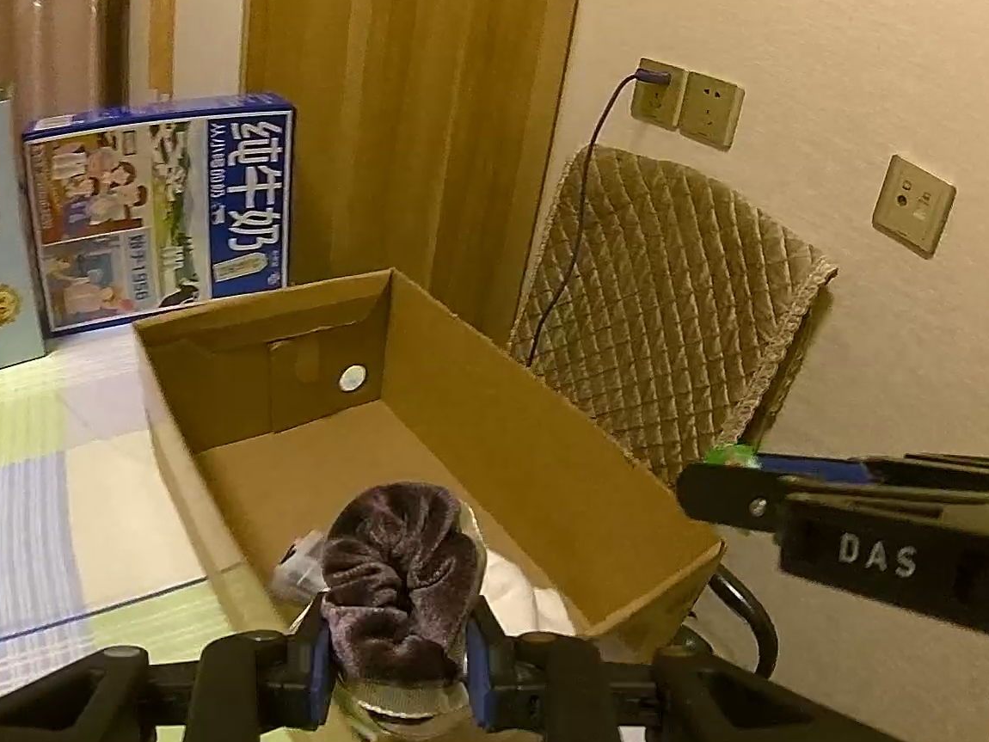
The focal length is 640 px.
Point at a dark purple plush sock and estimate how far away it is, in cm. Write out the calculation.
Pixel: (400, 582)
Opposite edges: (326, 583), (474, 583)
Size in pixels = 474 - 326 = 148 px
True size ~ 3.1 cm
Distance from the camera = focal length * true size / size in pixels = 640 * 3.1 / 148 = 13.4 cm
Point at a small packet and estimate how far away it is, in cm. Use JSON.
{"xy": [296, 565], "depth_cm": 38.9}
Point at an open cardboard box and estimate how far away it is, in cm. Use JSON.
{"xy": [463, 389], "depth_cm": 46.1}
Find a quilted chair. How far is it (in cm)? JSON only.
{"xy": [662, 311], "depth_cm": 75.8}
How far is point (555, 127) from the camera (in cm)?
89.1
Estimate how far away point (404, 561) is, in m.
0.138
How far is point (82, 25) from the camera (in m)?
1.024
